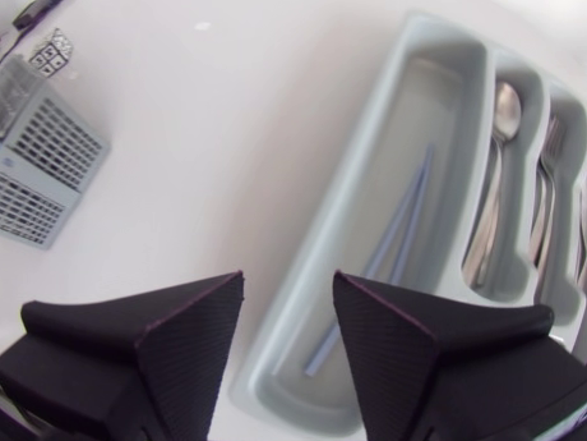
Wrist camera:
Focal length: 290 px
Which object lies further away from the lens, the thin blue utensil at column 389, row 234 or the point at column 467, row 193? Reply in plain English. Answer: Between the thin blue utensil at column 389, row 234 and the point at column 467, row 193, the greater distance from the camera belongs to the thin blue utensil at column 389, row 234.
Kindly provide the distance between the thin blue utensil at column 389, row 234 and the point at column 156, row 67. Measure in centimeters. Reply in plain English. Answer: The distance separating the thin blue utensil at column 389, row 234 and the point at column 156, row 67 is roughly 32.1 cm.
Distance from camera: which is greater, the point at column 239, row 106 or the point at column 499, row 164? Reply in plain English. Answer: Depth comparison of the point at column 239, row 106 and the point at column 499, row 164: the farther is the point at column 239, row 106.
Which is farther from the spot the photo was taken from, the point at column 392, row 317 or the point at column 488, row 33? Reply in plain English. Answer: Of the pair the point at column 392, row 317 and the point at column 488, row 33, the one farther out is the point at column 488, row 33.
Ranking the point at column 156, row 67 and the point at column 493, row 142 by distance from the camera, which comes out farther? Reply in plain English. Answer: Between the point at column 156, row 67 and the point at column 493, row 142, the more distant from the lens is the point at column 156, row 67.
